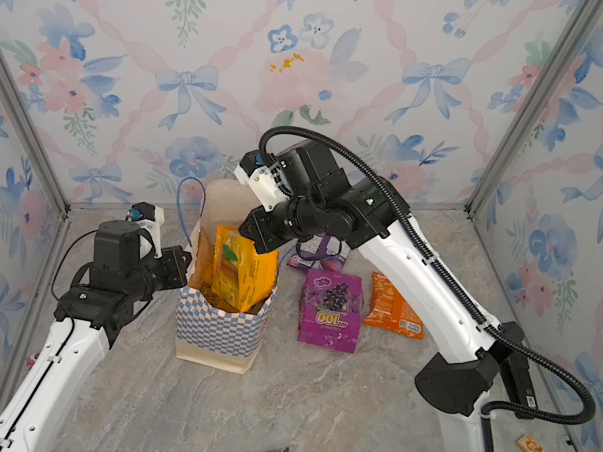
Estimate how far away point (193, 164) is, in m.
1.16
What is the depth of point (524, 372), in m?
0.88
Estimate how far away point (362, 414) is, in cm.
86.7
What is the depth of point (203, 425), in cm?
85.4
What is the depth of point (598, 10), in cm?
82.6
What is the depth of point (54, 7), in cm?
86.0
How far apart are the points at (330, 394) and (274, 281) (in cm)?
31.6
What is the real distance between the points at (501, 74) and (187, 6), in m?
0.70
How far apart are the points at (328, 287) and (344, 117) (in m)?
0.42
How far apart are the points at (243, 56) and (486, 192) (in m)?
0.76
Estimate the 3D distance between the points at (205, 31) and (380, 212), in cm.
62.7
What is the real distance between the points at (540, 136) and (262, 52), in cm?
67.6
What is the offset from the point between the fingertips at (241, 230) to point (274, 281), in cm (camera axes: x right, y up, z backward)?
5.7, -8.7, -0.6
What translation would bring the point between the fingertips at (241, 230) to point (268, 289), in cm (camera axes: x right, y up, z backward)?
4.5, -10.1, -0.1
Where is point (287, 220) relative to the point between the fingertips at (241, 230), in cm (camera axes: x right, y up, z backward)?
6.5, 0.8, 12.3
